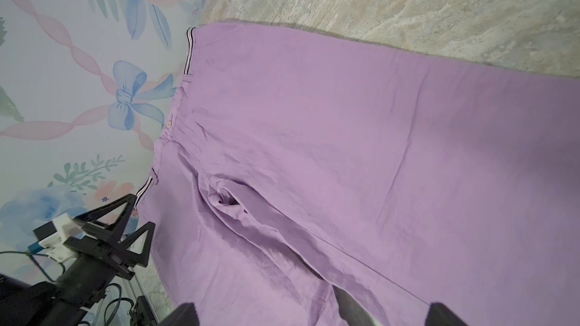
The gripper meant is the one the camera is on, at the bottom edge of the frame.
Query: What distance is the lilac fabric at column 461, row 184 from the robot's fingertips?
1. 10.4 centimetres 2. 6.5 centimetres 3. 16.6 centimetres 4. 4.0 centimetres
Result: 3
